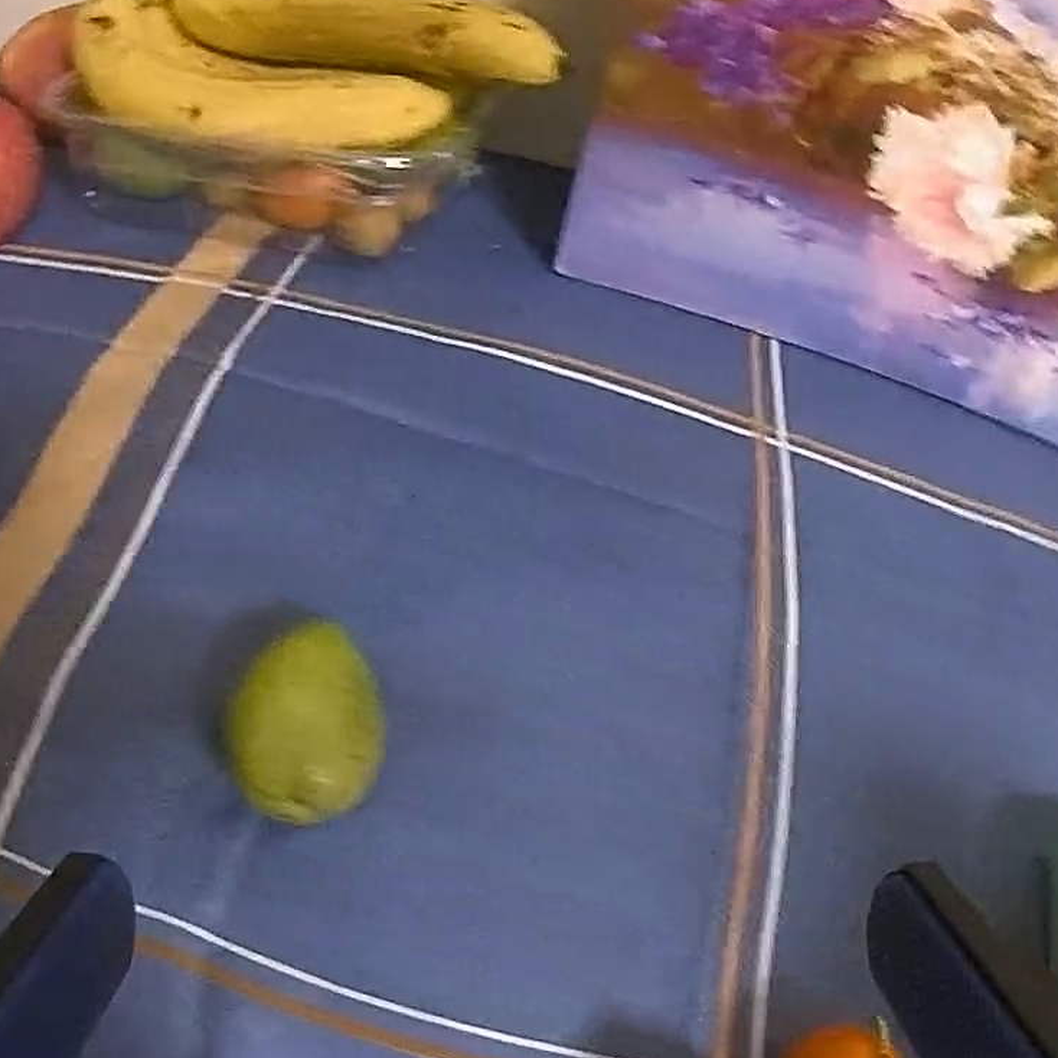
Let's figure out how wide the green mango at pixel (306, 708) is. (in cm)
3.9 cm

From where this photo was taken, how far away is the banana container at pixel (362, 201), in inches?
Its depth is about 12.9 in.

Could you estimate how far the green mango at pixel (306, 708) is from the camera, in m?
Approximately 0.196 m.

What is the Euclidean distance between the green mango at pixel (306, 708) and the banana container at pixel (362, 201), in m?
~0.227 m

